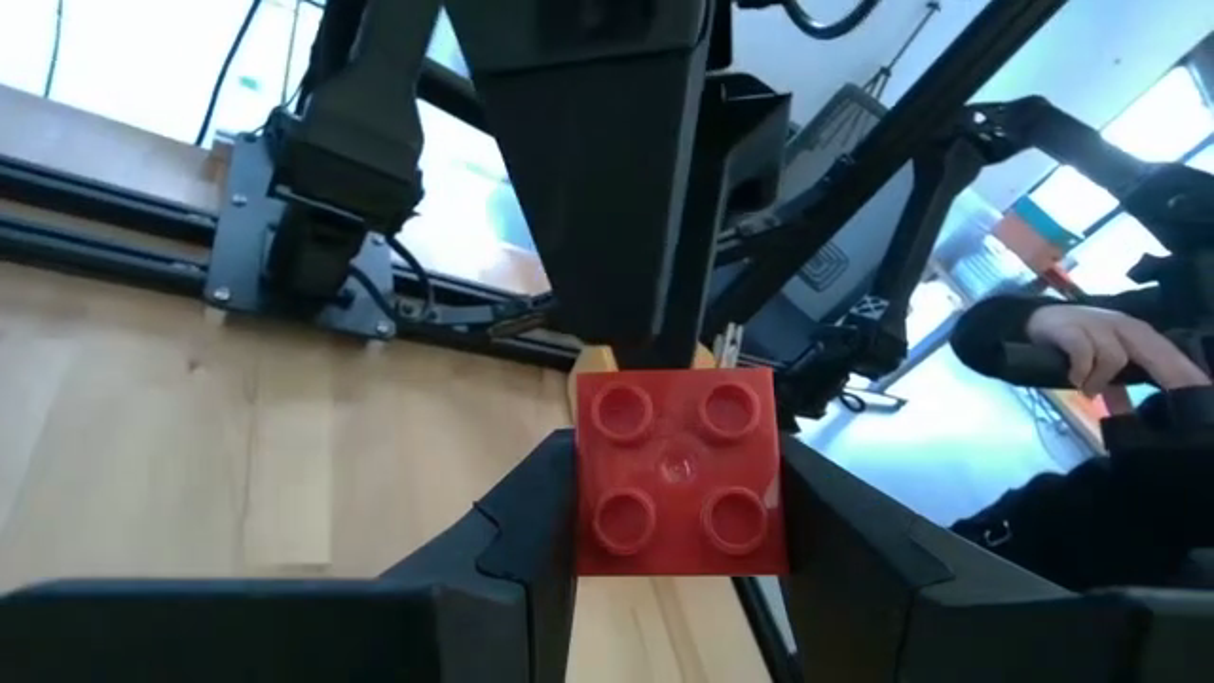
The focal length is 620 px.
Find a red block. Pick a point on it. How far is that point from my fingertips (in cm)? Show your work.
Where the fingertips would meet: pixel (670, 454), depth ≈ 11.0 cm
Red block: pixel (680, 513), depth ≈ 9.4 cm
Ahead = object depth − fingertip depth = 9.4 − 11.0 = -1.6 cm
Right of the fingertips ≈ 0.0 cm
Down from the fingertips ≈ 0.6 cm
Distance = √(ahead² + right² + down²) = √((-1.6)² + 0.0² + 0.6²) = 1.7 cm
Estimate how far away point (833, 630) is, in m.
0.07
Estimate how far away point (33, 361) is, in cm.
33.3
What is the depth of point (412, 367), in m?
0.49
